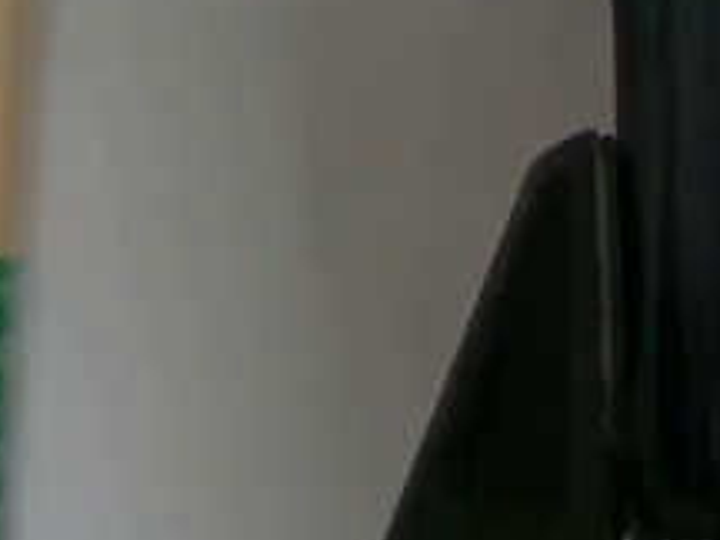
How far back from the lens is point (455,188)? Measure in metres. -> 0.184
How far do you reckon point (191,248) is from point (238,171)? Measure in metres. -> 0.015
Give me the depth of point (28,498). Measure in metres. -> 0.206
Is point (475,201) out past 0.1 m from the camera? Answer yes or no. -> Yes
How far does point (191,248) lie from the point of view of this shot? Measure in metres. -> 0.195
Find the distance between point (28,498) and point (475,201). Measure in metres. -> 0.092
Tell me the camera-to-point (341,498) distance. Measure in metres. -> 0.195
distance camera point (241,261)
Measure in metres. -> 0.194
